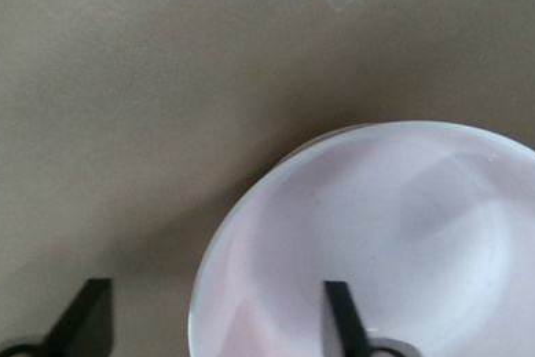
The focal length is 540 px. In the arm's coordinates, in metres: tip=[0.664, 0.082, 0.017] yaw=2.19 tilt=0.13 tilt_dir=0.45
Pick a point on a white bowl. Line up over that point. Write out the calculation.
White bowl: at (473, 254)
Where the gripper would land: (217, 304)
Offset right in the image ≈ 0.088 m
Offset up in the image ≈ 0.003 m
Image right, in the arm's axes = (cos(yaw), sin(yaw)) = (cos(2.19), sin(2.19)) = (-0.580, 0.814)
Image up, in the arm's axes = (-sin(yaw), cos(yaw)) = (-0.814, -0.580)
Move = offset right · image right + offset up · image up = 0.088 · (-0.580, 0.814) + 0.003 · (-0.814, -0.580) = (-0.053, 0.070) m
New position = tip + move = (0.664, 0.082) + (-0.053, 0.070) = (0.611, 0.152) m
Distance to move = √((-0.053)² + 0.070²) = 0.088 m
Lined up already (within 0.02 m)? 0.088 ≥ 0.02, so no
